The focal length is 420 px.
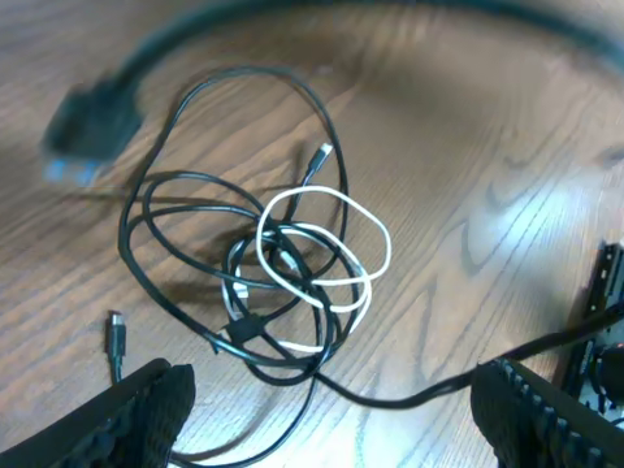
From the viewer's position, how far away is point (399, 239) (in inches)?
16.40

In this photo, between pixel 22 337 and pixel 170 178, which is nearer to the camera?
pixel 22 337

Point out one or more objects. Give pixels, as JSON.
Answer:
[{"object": "white cable", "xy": [323, 247]}]

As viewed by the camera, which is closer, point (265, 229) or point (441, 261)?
point (265, 229)

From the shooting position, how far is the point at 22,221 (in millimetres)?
283

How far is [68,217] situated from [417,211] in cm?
31.1

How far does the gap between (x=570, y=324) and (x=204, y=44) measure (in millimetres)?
512

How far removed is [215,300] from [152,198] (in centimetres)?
9.0

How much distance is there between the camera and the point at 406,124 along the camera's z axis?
46.4cm

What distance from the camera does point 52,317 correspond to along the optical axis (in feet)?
0.90

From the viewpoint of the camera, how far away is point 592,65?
713mm

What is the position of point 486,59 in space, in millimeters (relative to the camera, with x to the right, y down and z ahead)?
(243, -242, 570)

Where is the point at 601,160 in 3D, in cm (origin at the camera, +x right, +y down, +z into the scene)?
(45.9, -11.7, 63.9)

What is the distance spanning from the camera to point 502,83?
22.45 inches

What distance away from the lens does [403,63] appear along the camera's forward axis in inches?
19.26

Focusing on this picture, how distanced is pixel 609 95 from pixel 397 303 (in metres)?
0.63

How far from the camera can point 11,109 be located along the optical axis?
0.977 feet

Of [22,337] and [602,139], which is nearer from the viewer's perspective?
[22,337]
